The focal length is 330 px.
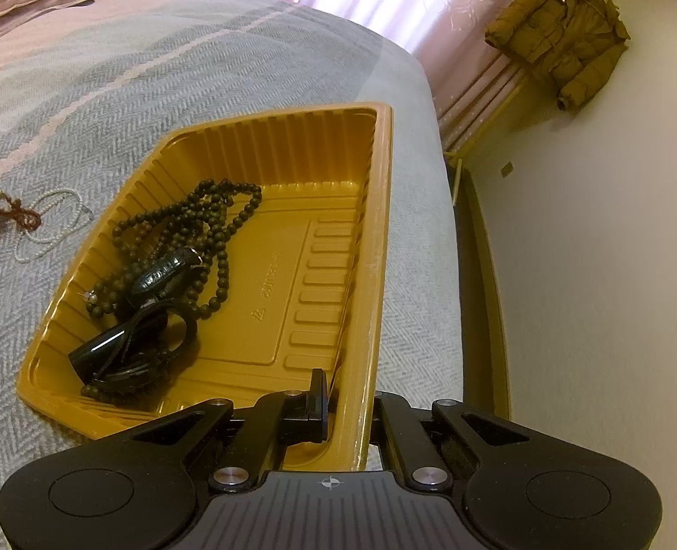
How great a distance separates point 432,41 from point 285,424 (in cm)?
195.3

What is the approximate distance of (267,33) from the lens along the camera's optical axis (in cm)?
65.1

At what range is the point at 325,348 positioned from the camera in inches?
7.59

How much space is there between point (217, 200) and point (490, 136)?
197.8cm

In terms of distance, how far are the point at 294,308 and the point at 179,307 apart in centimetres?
7.5

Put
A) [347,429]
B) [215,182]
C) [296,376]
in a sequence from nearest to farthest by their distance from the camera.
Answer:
[347,429], [296,376], [215,182]

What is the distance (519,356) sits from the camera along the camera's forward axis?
4.027ft

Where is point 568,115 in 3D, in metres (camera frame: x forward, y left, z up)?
(1.315, -1.176, 0.851)

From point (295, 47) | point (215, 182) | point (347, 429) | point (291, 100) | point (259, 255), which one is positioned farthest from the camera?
point (295, 47)

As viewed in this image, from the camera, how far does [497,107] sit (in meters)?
1.59

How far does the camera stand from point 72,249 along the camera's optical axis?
208mm

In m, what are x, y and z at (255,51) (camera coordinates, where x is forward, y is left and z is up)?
(0.555, 0.158, 0.448)

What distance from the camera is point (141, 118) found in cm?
32.6

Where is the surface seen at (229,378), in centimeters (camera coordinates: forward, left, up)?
(18.6, 6.5, -6.1)

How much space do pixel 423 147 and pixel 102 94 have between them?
51.7cm

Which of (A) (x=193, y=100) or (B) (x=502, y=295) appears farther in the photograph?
(B) (x=502, y=295)

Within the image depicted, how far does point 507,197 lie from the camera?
1650 mm

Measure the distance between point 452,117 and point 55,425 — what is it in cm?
205.0

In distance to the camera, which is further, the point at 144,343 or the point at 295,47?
the point at 295,47

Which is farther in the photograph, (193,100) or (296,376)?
(193,100)

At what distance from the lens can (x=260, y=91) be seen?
1.499 feet

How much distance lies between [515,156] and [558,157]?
0.34 m

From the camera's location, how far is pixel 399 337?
28.6cm
